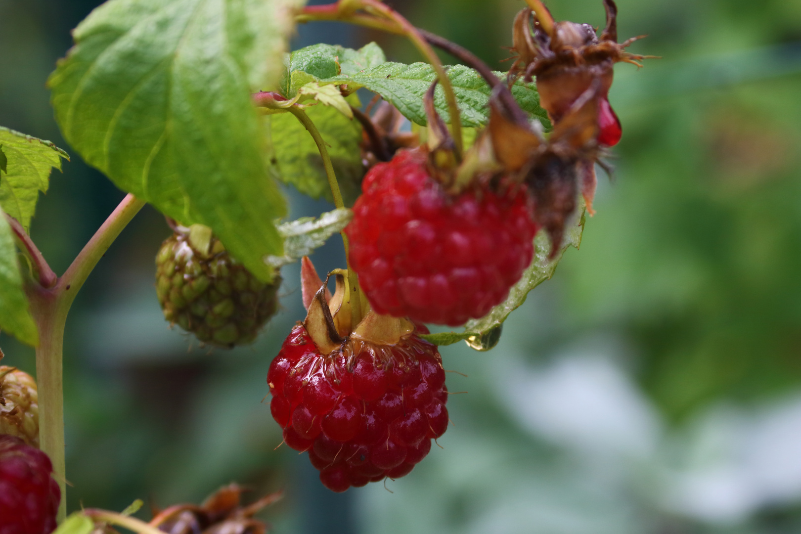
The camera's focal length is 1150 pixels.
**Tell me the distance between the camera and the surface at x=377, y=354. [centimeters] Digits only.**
13.4

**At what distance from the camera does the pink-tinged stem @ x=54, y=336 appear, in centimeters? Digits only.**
12.4

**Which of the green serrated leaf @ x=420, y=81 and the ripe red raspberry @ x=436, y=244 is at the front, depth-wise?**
ripe red raspberry

